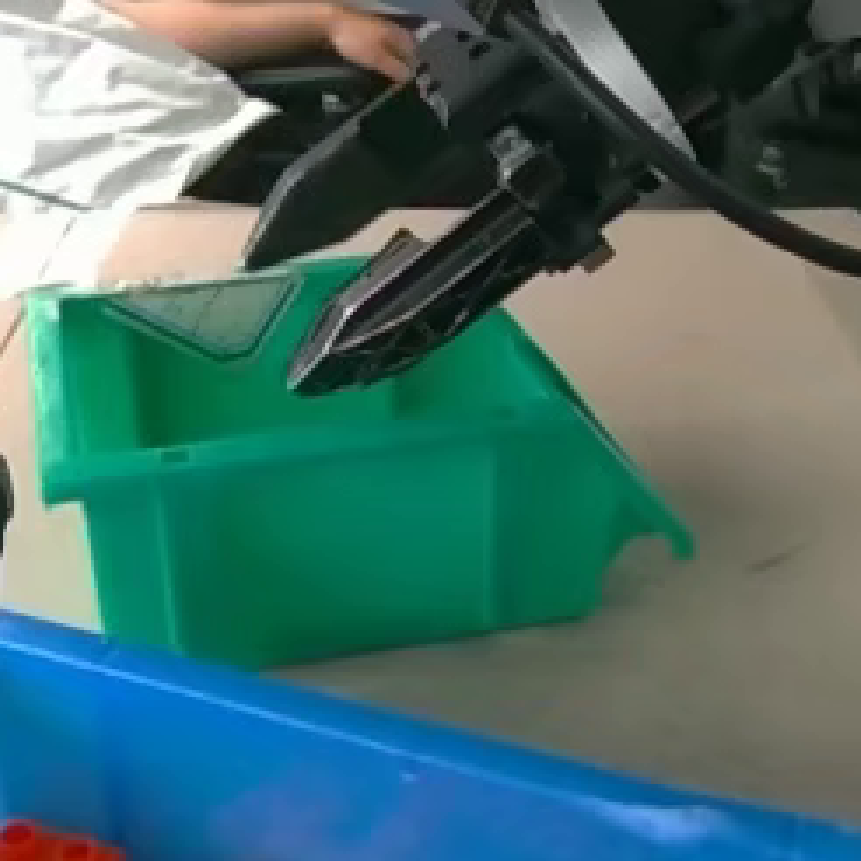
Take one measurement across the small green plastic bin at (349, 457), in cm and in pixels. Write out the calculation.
Physical size ~ 12.8 cm
Endpoints: (43, 492), (600, 430)
Apparent size = sqrt((600 - 43)**2 + (492 - 430)**2) = 560 px
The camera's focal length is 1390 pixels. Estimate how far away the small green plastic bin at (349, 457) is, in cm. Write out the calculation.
Distance = focal length * physical size / apparent size = 1390 * 12.8 / 560 = 31.8 cm
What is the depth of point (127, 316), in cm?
37.7
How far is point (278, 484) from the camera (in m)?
0.320
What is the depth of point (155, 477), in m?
0.308
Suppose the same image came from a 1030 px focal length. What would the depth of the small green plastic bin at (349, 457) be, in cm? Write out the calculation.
Distance = focal length * physical size / apparent size = 1030 * 12.8 / 560 = 23.5 cm
